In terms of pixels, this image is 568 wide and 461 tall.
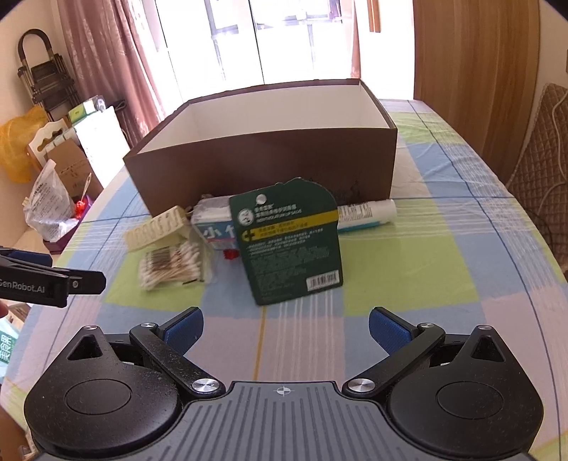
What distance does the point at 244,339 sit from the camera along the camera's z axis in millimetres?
233

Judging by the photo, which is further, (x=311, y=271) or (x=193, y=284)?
(x=193, y=284)

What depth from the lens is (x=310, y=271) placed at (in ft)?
0.81

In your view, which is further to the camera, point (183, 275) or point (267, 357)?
point (183, 275)

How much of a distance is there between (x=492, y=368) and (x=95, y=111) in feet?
5.47

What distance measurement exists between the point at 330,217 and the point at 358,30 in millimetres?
1386

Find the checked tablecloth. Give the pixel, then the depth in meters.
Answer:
[444, 255], 0.261 meters

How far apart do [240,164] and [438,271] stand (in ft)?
0.82

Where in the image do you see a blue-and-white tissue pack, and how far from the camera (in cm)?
(215, 222), 23.9 cm

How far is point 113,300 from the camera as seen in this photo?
28.3 cm

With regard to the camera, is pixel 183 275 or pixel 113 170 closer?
pixel 183 275

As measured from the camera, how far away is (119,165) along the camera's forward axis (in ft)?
3.89

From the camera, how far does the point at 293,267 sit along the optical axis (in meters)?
0.24

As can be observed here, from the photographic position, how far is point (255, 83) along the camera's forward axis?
4.960 feet

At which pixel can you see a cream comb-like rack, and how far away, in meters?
[154,229], 0.295 meters

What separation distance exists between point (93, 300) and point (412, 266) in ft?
1.31

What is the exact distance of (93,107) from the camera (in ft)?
3.42

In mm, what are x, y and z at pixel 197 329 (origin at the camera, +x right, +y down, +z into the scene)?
(-41, 40, 118)

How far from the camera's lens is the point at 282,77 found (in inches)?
65.60

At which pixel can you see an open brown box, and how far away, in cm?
(270, 156), 28.1 cm

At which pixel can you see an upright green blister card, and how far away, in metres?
[289, 239], 0.233 metres

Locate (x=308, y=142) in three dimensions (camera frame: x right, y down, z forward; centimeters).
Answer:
(2.6, -10.8, 26.3)

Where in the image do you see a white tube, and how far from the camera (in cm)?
(366, 215), 29.2 cm
